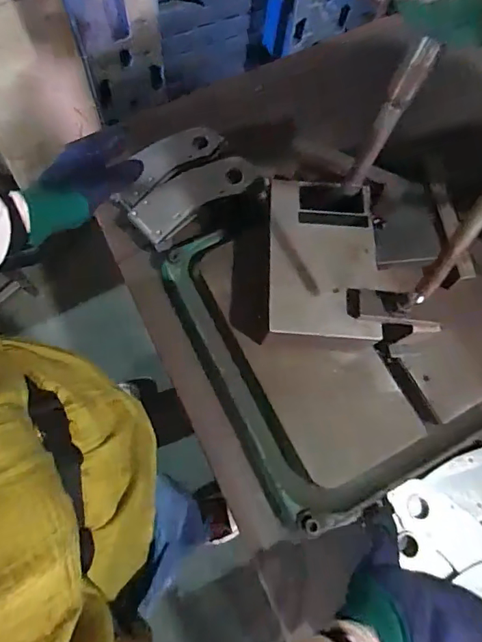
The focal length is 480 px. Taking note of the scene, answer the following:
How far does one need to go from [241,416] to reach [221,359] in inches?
2.73

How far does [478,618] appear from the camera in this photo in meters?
0.59

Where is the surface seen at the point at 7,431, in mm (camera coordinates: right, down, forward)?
(-124, 55, 258)

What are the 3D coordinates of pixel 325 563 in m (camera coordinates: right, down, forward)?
(0.086, 0.245, 0.578)

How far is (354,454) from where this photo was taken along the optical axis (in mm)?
572

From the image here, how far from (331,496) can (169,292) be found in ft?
0.98

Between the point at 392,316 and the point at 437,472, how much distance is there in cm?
22.8

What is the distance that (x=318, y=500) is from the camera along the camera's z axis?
576mm

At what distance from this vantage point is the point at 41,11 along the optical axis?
0.78m

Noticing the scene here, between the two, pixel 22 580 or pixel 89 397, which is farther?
pixel 89 397

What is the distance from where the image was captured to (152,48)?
2.559 ft

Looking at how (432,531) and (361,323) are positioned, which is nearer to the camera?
(361,323)

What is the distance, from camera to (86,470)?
38.0cm

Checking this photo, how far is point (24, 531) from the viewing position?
0.787 feet

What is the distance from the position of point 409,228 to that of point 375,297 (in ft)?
0.41

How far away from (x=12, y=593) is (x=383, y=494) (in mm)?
463

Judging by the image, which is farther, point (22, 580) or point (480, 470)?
point (480, 470)

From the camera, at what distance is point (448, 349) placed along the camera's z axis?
1.938 ft

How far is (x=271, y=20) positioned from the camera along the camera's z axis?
0.95m

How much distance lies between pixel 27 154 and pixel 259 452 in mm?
953

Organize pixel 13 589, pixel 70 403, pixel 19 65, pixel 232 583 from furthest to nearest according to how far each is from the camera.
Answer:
pixel 232 583
pixel 19 65
pixel 70 403
pixel 13 589

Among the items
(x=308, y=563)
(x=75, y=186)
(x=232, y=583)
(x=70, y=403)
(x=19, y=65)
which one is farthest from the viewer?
(x=232, y=583)

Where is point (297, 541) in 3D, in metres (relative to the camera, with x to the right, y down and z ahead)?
(0.059, 0.235, 0.604)
